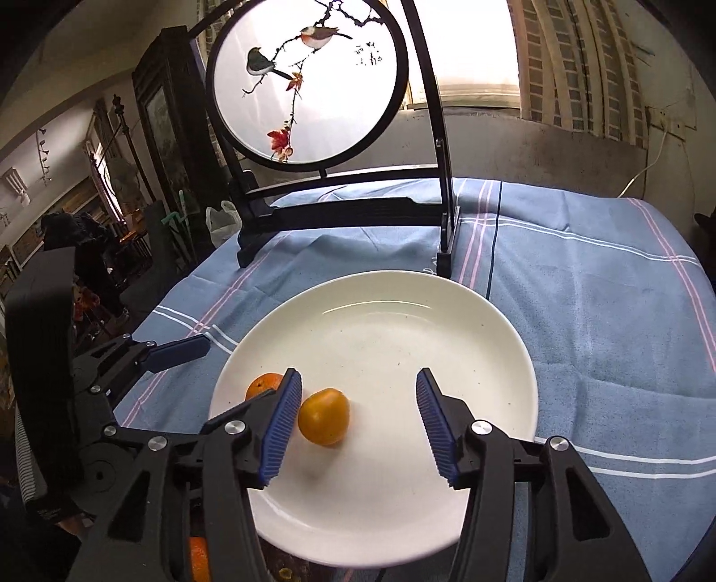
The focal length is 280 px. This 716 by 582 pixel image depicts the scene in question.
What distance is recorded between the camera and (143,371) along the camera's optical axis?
13.9 cm

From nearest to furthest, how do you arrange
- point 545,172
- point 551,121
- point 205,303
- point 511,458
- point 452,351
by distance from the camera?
point 511,458 → point 452,351 → point 205,303 → point 551,121 → point 545,172

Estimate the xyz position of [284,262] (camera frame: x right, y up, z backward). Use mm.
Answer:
(-115, 66, -409)

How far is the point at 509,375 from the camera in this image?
176mm

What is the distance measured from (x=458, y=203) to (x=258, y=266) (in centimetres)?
34.6

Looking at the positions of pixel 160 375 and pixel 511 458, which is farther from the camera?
pixel 160 375

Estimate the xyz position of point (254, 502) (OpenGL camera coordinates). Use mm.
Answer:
(-73, -137, -145)

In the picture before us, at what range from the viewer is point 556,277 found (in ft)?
0.85

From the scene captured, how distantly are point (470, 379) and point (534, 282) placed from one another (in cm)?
15.1

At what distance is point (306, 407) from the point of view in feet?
0.58

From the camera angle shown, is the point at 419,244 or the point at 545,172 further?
the point at 545,172

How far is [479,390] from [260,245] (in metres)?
0.44

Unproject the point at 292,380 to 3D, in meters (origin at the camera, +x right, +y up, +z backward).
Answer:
(-0.027, -0.031, -0.108)

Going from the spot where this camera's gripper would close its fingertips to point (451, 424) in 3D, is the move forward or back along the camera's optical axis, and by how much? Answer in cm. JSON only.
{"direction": "back", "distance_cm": 5.2}

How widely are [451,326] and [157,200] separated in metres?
2.24

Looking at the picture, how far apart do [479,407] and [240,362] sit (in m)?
0.21

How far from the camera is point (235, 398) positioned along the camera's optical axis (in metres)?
0.22

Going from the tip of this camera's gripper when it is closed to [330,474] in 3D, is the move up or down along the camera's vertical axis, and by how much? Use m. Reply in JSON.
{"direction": "down", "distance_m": 0.085}

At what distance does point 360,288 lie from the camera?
28.2cm

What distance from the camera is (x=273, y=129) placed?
322 mm

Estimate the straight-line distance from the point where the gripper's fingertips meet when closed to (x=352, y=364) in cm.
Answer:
11.2

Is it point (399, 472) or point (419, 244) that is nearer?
point (399, 472)

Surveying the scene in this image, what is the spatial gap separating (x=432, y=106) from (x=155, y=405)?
0.47 meters

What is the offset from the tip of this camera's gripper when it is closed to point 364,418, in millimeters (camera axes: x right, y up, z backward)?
(3, -51, -70)

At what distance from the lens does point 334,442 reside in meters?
0.18

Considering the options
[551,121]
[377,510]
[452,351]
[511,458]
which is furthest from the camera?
[551,121]

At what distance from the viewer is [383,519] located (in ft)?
0.45
